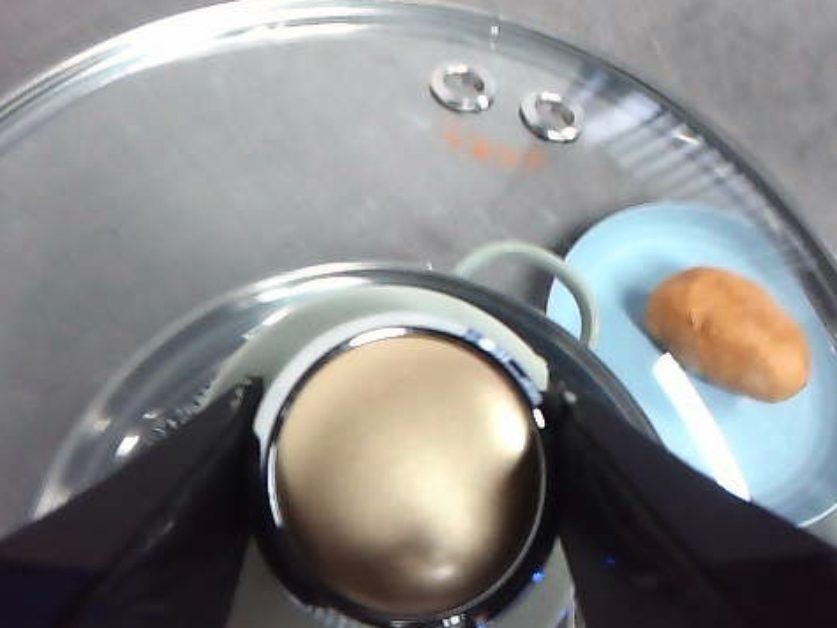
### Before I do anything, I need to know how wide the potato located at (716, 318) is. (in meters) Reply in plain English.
For the potato located at (716, 318), the width is 0.060 meters.

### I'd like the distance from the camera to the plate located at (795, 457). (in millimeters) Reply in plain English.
The plate located at (795, 457) has a depth from the camera of 459 millimeters.

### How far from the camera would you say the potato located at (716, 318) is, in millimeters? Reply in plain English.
Measured from the camera, the potato located at (716, 318) is 441 millimeters away.

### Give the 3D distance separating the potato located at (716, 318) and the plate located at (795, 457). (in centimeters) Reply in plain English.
In the real scene, the potato located at (716, 318) and the plate located at (795, 457) are separated by 9.8 centimeters, point to point.

